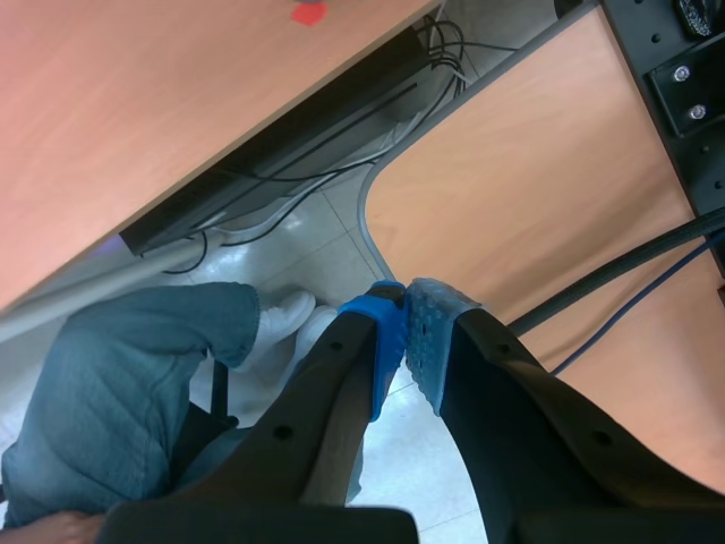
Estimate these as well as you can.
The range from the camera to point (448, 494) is 53.5 inches.
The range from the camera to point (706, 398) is 15.5 inches.
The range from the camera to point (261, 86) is 15.2 inches.
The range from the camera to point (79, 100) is 16.2 inches.
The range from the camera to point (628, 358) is 15.4 inches.
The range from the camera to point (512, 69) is 13.5 inches.
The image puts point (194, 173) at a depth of 16.9 inches.
